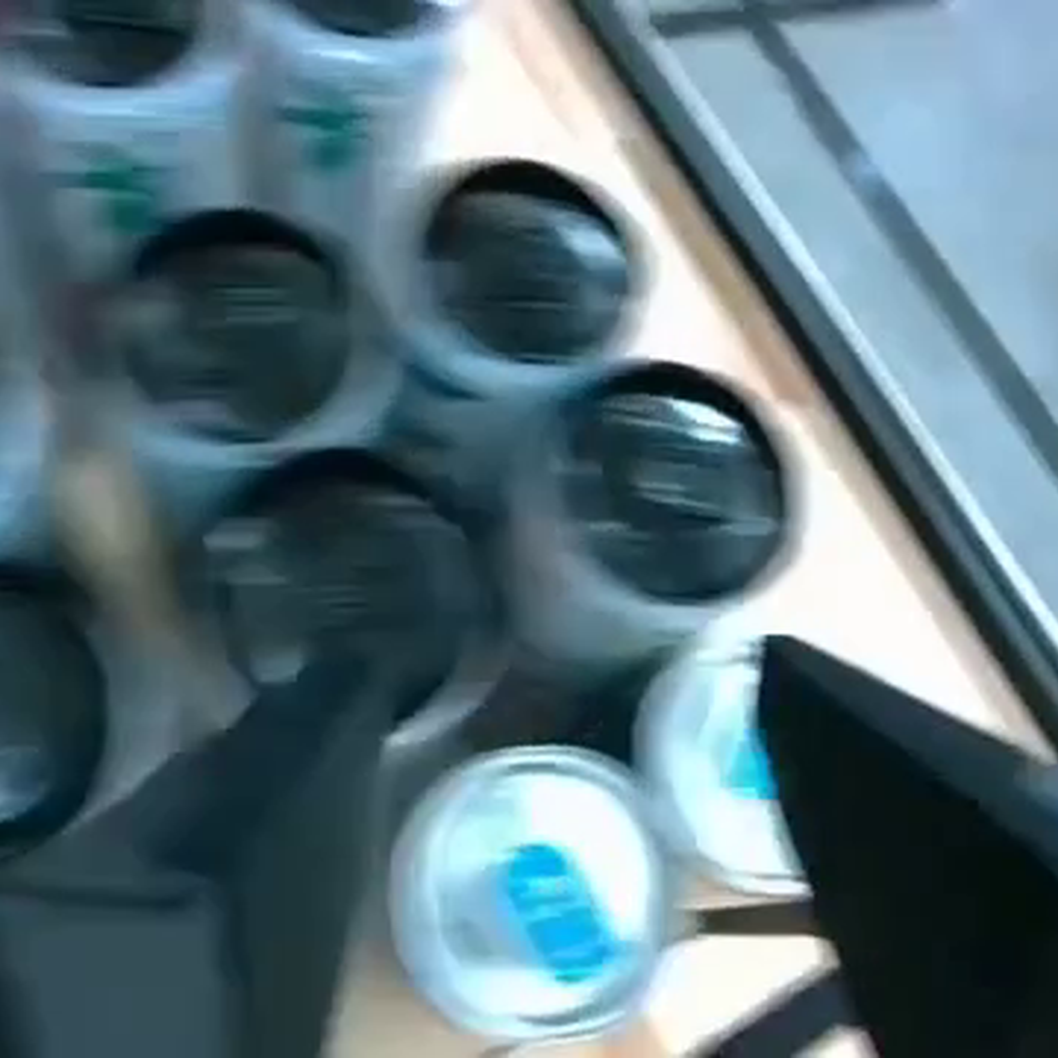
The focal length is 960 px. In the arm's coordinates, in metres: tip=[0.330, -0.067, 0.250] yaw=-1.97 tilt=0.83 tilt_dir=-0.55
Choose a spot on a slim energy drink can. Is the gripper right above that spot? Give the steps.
Slim energy drink can: at (530, 880)
Where the gripper would land: (488, 810)
Gap right in the picture ≈ 0.009 m
Gap up in the picture ≈ -0.013 m
Picture right, in the arm's axes = (cos(yaw), sin(yaw)) = (cos(-1.97), sin(-1.97)) = (-0.389, -0.921)
Picture up, in the arm's axes = (-sin(yaw), cos(yaw)) = (0.921, -0.389)
Move = gap right × picture right + gap up × picture up = 0.009 × (-0.389, -0.921) + (-0.013) × (0.921, -0.389) = (-0.015, -0.003) m
Goal = tip + move = (0.330, -0.067) + (-0.015, -0.003) = (0.315, -0.070) m
Distance to move = √((-0.015)² + (-0.003)²) = 0.015 m
Lined up (within 0.02 m)? 0.015 < 0.02, so yes
